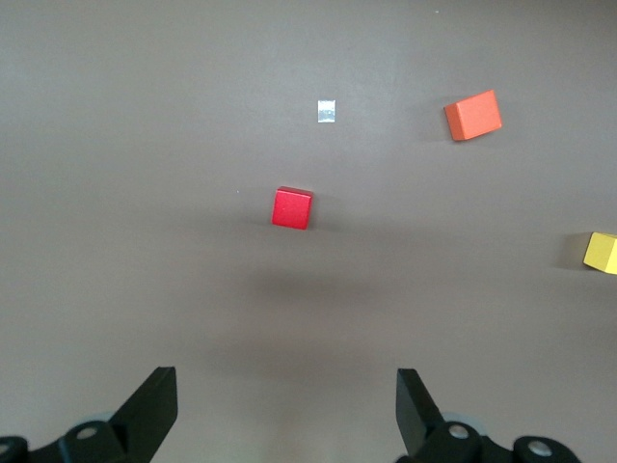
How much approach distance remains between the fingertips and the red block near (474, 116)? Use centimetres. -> 32 centimetres.
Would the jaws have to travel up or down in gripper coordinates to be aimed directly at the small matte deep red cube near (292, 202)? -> Up.
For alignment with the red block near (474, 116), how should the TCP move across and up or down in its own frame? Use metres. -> Right by 0.21 metres, up by 0.18 metres.
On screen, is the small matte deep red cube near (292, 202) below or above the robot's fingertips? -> Above.
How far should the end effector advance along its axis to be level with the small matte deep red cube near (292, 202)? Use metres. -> 0.35 metres.
